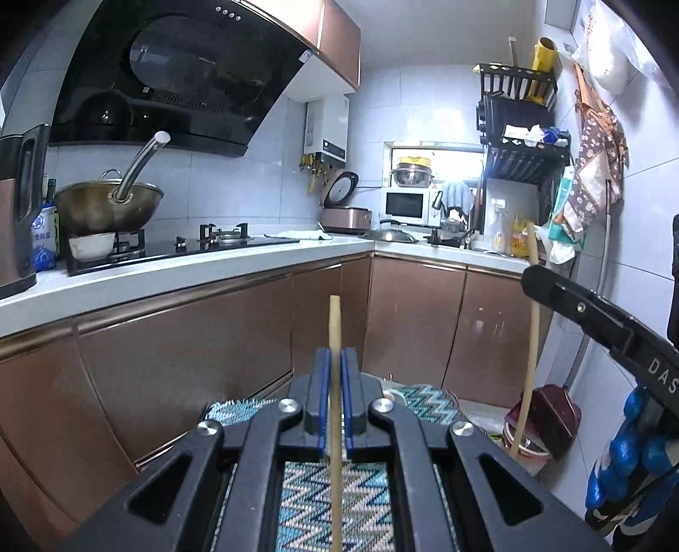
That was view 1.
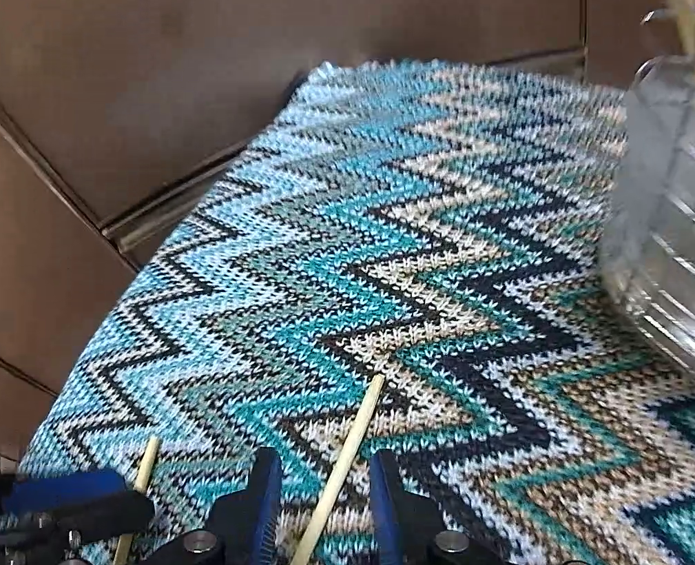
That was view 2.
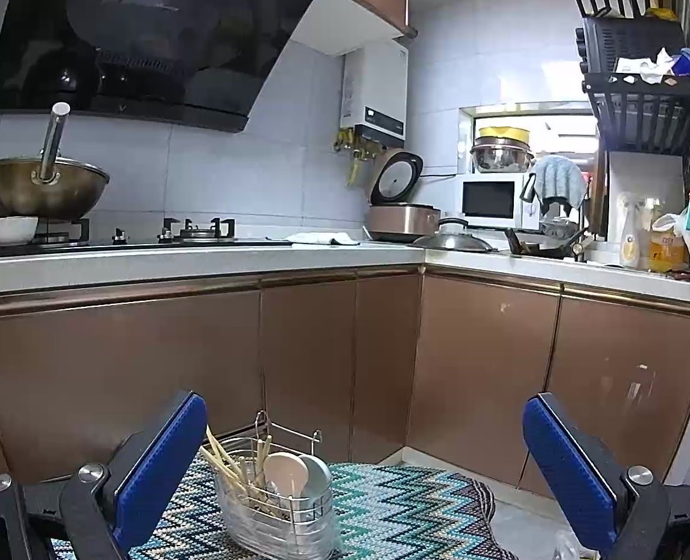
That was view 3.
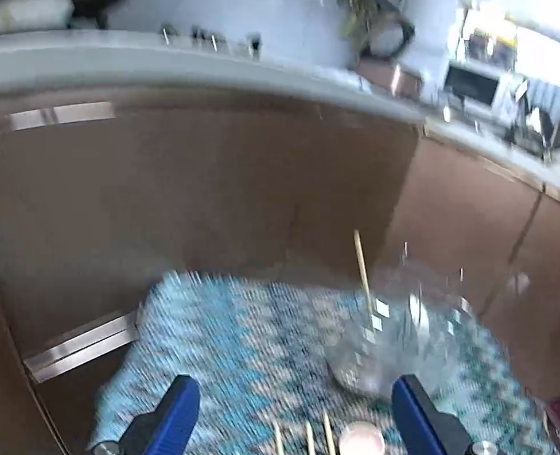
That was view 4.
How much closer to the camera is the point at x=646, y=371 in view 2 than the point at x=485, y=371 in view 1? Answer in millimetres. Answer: 904 mm
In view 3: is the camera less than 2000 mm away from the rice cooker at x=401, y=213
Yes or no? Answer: yes
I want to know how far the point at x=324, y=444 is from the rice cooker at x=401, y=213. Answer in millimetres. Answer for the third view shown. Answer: about 984 mm
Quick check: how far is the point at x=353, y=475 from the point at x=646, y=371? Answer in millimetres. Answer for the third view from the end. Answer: about 124 mm
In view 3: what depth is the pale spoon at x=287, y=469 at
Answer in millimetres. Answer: about 349 mm
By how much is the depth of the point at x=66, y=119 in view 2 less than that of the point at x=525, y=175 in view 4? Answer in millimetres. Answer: 603 mm
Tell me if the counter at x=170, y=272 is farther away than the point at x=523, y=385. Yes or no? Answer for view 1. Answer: no
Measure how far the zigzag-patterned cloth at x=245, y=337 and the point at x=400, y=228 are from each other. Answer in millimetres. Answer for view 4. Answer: about 902 mm
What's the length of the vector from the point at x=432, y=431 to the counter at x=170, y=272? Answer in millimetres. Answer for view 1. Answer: about 465 mm
